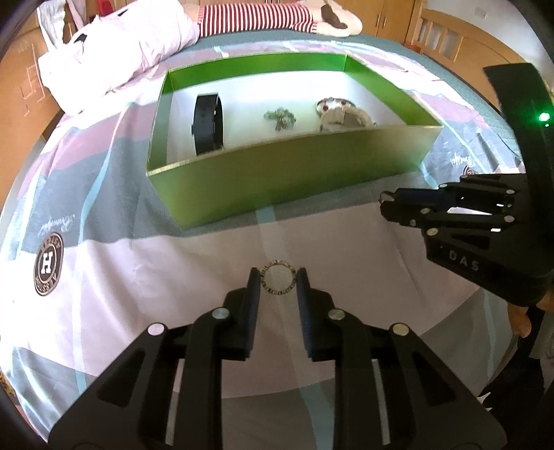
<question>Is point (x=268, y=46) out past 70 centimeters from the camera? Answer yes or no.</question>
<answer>No</answer>
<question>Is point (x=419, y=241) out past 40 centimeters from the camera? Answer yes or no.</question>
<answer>No</answer>
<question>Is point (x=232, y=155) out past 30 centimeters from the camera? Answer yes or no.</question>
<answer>No</answer>
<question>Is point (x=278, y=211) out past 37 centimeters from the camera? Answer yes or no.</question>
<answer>No</answer>
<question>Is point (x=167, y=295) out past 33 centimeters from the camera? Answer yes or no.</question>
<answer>No</answer>
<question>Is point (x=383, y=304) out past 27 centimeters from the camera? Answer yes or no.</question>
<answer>No</answer>
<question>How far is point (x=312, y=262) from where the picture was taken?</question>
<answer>16.1 centimeters</answer>
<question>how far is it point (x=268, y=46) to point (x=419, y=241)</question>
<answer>63.0 centimeters</answer>
